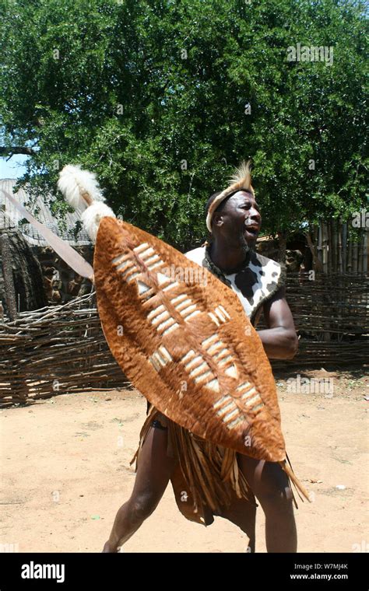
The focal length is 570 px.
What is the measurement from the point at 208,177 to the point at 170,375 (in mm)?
6008

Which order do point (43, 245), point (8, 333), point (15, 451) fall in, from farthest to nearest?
point (43, 245) → point (8, 333) → point (15, 451)

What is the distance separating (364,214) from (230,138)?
2.46 meters

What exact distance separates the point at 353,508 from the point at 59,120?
665cm

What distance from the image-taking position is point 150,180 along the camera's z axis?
800cm

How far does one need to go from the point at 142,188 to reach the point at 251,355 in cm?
608

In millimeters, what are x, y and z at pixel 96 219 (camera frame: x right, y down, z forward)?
(-393, -338, 2549)

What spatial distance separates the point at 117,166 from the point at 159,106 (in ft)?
4.64

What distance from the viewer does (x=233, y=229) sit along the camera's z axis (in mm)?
2574

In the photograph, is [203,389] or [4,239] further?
[4,239]

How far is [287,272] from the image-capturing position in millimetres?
10023

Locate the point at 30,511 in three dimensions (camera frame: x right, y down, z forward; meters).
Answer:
(-1.11, 1.56, 4.12)

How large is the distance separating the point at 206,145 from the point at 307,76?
2.00 metres

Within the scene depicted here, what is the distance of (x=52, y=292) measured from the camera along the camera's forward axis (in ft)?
38.0

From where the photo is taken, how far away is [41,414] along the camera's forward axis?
22.1 feet

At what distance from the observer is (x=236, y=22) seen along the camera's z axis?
8.10m

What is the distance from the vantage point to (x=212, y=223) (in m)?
2.67

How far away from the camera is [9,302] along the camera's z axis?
23.2 ft

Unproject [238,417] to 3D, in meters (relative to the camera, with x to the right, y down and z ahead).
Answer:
(0.20, 0.46, 2.16)

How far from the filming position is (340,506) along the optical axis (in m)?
4.19

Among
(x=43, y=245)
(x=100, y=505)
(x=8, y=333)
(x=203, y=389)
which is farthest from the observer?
(x=43, y=245)

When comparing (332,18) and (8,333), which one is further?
(332,18)

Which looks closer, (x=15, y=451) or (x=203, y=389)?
(x=203, y=389)
